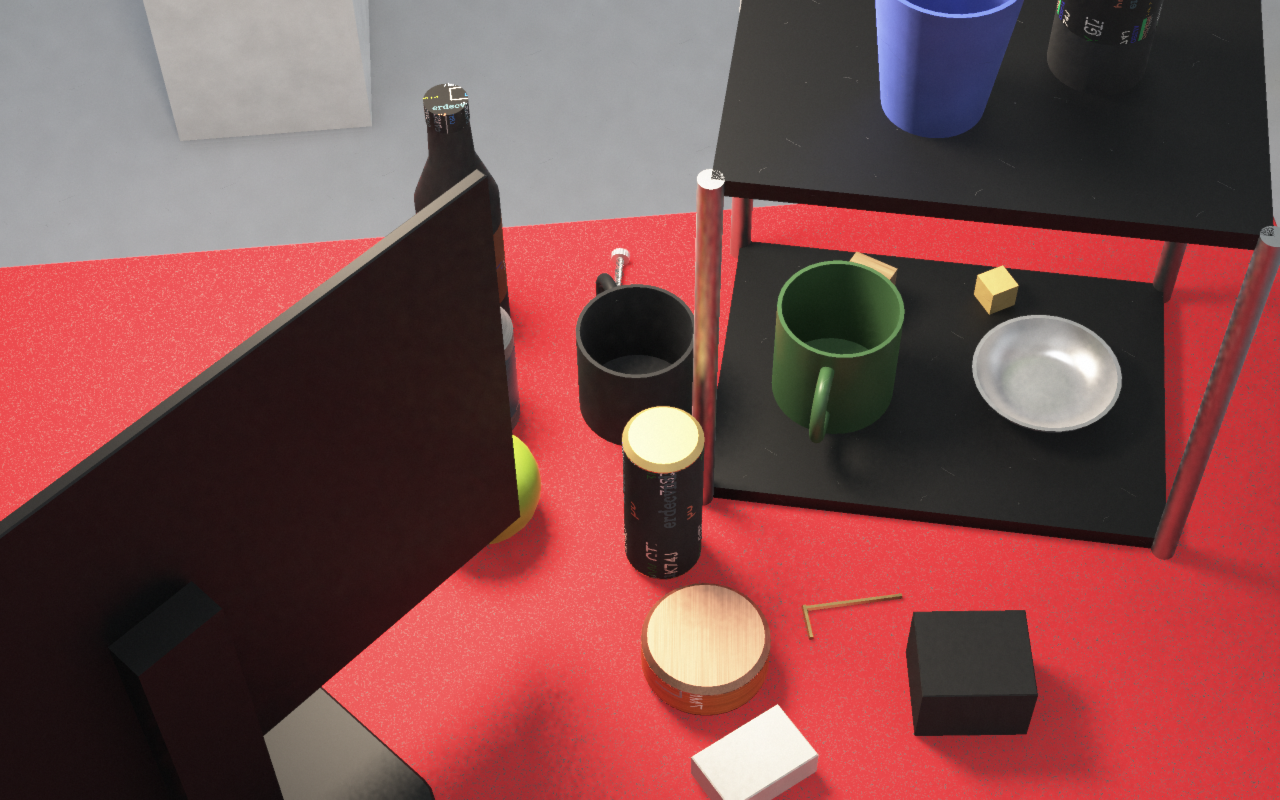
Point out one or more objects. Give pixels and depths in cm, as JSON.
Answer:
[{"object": "bolt", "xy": [619, 261], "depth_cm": 156.1}, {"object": "mug", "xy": [632, 346], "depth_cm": 150.4}]

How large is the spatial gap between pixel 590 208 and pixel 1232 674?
64.94 inches

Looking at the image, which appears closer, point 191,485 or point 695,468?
point 191,485

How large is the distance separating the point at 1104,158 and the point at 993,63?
0.302ft

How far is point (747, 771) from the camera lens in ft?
4.21

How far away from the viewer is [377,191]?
288.9 centimetres

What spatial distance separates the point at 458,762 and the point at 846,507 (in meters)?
0.33

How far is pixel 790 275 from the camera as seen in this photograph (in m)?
1.55

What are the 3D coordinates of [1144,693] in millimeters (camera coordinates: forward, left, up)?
(1340, -332, -193)

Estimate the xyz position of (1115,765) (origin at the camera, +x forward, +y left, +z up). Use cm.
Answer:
(130.8, -30.6, -23.5)

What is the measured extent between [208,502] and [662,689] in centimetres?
39.1

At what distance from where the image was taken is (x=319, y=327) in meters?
1.03

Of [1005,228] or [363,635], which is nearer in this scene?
[363,635]

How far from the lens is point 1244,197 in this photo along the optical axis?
1.17 metres

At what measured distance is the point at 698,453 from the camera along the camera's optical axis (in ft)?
4.26

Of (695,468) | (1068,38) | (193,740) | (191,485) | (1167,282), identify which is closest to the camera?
(191,485)

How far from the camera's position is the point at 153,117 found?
298.3 centimetres

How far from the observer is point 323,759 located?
1.30 meters
